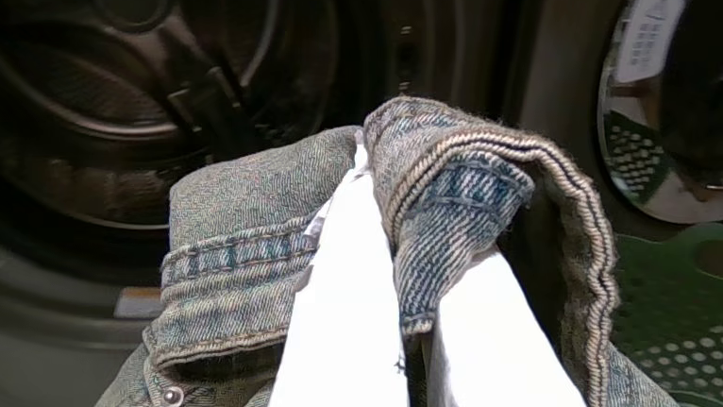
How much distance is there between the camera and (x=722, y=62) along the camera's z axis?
0.718 meters

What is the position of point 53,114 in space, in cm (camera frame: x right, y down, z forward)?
(-48.0, -13.8, 94.3)

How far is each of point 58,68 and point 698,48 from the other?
857 mm

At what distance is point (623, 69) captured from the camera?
0.669 m

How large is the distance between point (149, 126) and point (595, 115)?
0.678 meters

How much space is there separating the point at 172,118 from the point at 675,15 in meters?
0.738

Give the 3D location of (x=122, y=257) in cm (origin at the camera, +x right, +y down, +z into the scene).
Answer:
(-27.1, 6.0, 68.4)

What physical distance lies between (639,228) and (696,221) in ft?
0.281

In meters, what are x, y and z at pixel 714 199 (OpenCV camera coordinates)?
(0.474, -0.005, 0.843)

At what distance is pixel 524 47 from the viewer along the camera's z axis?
66.6 cm

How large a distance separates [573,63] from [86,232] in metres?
0.566

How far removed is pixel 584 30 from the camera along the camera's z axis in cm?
63.9

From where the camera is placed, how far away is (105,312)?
2.196 ft

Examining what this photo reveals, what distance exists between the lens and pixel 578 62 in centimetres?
66.2

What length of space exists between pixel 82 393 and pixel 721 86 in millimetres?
831

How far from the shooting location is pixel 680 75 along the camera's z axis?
70.5cm

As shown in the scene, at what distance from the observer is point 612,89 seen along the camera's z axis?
0.683 m

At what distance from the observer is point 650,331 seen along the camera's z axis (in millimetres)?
895
